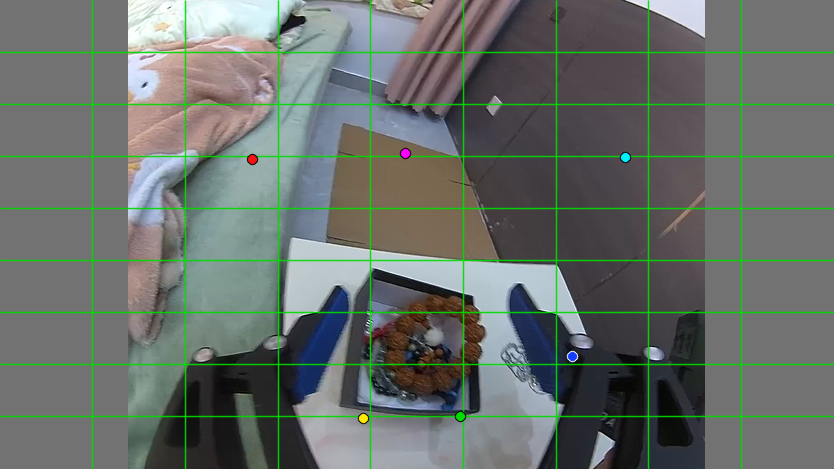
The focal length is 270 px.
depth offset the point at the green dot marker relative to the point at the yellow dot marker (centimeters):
3.5
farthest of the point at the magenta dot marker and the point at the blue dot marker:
point at the magenta dot marker
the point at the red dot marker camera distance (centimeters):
30.8
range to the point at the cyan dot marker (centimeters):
62.0
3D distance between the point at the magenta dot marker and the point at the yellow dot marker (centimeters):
122.3
